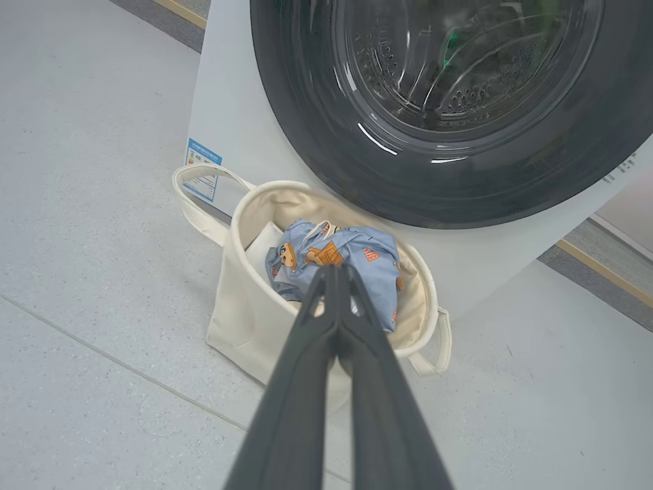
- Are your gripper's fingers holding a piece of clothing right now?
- No, the gripper isn't holding any clothing.
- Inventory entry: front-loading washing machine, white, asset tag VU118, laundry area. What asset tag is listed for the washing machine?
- Asset tag VU118
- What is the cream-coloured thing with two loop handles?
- It is a soft laundry basket.
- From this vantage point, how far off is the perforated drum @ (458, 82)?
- 17.2 inches
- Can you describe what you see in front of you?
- A white front-loading washing machine with a dark round door stands on a pale speckled floor. In front of it is a cream basket with two handles, holding a bundled blue cloth with an orange and brown pattern. The dark gripper reaches in from the bottom of the view, over the basket.
